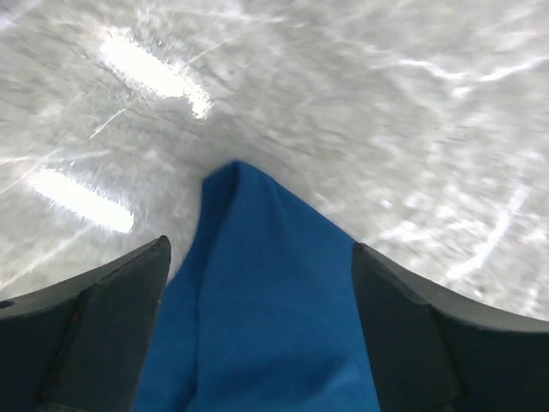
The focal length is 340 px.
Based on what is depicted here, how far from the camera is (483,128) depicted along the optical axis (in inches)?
12.39

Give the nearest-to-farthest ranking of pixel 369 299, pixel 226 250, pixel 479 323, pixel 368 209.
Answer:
pixel 479 323 < pixel 369 299 < pixel 226 250 < pixel 368 209

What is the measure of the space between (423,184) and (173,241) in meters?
0.229

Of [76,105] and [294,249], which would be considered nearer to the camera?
[76,105]

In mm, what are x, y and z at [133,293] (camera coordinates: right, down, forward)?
(-47, 29, 112)

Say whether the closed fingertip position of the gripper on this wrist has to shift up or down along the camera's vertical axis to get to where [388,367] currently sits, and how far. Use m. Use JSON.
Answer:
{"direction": "down", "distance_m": 0.031}

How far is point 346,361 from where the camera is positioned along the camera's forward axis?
1.106 feet

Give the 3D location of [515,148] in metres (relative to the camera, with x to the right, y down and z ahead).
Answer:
(0.242, -0.060, 0.332)

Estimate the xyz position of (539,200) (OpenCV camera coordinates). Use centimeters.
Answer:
(29.3, -0.9, 36.4)

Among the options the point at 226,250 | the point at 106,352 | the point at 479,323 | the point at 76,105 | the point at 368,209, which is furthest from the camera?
the point at 368,209

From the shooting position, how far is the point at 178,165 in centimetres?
24.5

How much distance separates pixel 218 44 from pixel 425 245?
263mm

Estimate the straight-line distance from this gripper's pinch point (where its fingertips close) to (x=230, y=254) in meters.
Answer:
0.128

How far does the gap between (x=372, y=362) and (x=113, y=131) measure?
0.688ft

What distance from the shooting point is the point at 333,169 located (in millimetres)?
282

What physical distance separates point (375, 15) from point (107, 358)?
280 mm

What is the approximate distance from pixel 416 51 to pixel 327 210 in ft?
0.492

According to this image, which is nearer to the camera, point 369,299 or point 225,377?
point 369,299

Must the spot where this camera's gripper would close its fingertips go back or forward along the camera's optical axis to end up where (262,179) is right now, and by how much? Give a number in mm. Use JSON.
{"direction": "forward", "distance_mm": 113}

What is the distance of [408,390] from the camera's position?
0.282 ft

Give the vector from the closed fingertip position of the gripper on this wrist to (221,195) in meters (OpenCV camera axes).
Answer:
(-0.034, -0.028, 0.110)

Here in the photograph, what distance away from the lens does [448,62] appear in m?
0.285

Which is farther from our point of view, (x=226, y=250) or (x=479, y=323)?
(x=226, y=250)

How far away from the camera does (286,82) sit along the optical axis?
0.823 feet

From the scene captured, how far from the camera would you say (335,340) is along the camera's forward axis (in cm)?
32.7

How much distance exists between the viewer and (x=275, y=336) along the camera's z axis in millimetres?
306

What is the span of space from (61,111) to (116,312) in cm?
17.4
